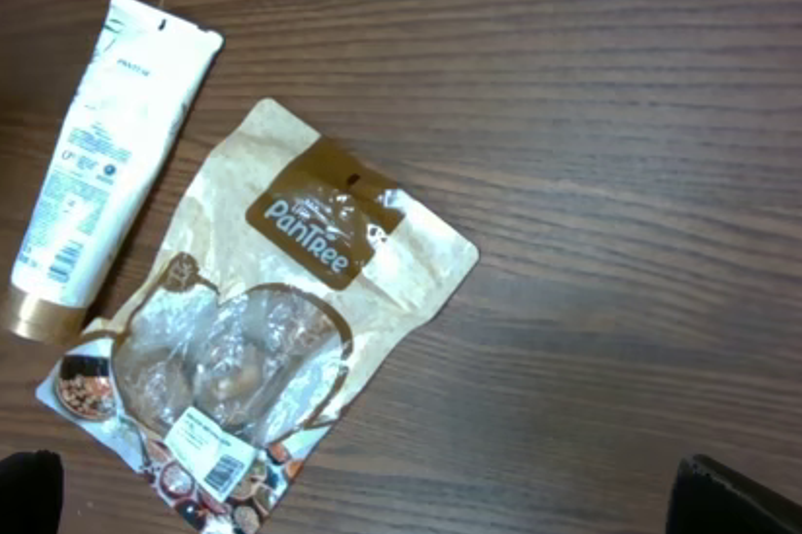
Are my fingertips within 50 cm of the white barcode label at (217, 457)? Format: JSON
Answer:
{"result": true}
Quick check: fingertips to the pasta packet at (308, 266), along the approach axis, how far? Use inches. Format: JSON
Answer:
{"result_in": 9.5}
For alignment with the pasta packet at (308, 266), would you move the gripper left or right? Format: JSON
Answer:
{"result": "left"}
